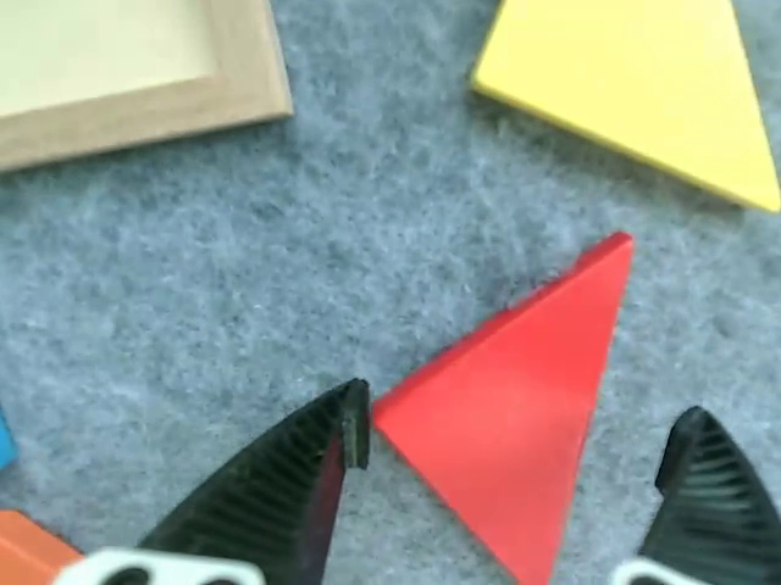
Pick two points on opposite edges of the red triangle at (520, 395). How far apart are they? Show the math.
Physical size: about 3.9 cm
Endpoints: (419, 370), (591, 413)
Size in pixels = sqrt((591 - 419)^2 + (413 - 370)^2) = 177 px
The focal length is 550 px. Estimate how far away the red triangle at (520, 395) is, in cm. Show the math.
Depth = focal length * physical size / size in pixels = 550 * 3.9 / 177 = 12.1 cm
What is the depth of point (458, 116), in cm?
11.2
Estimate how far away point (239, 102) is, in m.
0.10
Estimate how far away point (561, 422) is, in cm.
12.1
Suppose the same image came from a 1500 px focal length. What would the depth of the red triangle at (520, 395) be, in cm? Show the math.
Depth = focal length * physical size / size in pixels = 1500 * 3.9 / 177 = 33.1 cm
